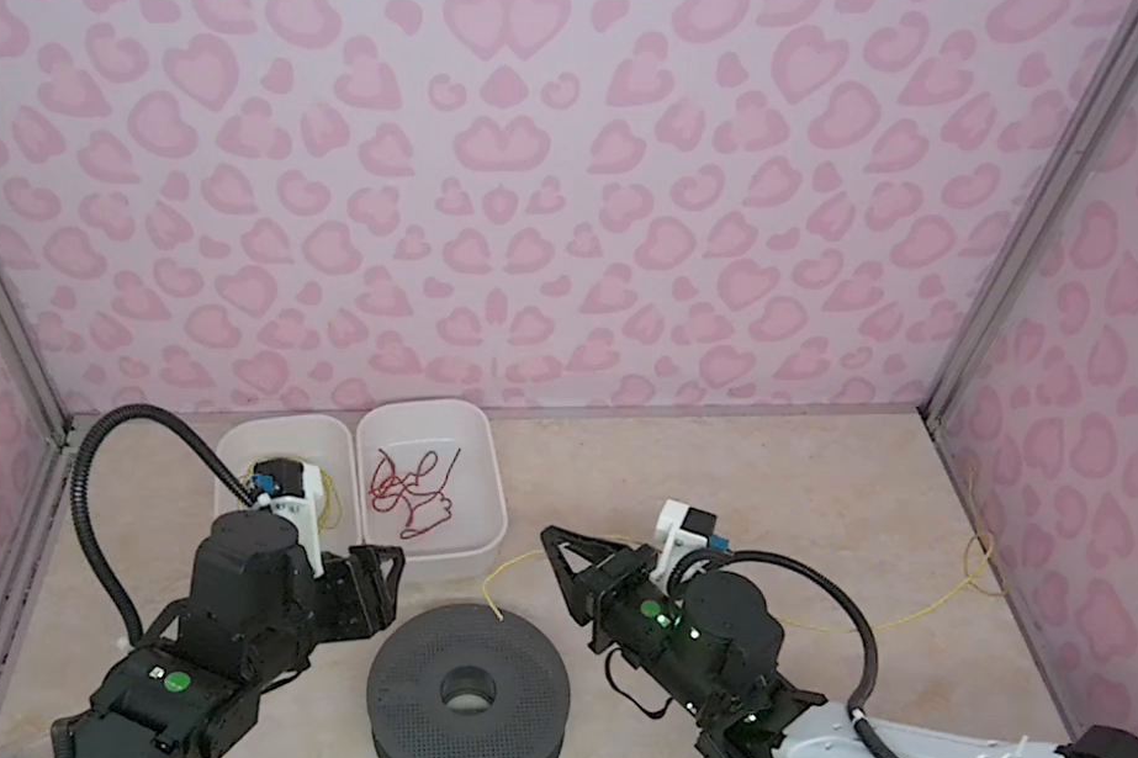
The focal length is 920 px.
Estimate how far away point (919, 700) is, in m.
0.967
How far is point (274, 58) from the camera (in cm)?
91.3
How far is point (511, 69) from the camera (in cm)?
92.8
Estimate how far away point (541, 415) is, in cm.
123.5
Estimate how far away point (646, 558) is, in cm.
73.3
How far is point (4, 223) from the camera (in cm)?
103.9
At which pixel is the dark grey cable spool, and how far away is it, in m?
(483, 747), 0.863 m
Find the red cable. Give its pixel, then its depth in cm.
(388, 486), 114.4 cm
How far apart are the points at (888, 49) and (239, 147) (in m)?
0.663
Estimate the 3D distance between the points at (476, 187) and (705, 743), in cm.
64.1
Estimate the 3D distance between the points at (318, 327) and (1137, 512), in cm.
91.8
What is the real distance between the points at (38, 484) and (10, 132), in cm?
46.1
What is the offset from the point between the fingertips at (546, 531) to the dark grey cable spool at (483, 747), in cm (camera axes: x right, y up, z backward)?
-5.4, -20.3, -4.3
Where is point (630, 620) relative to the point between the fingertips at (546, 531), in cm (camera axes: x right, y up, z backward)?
5.7, -6.7, 8.6
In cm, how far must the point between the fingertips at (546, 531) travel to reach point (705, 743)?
22.9
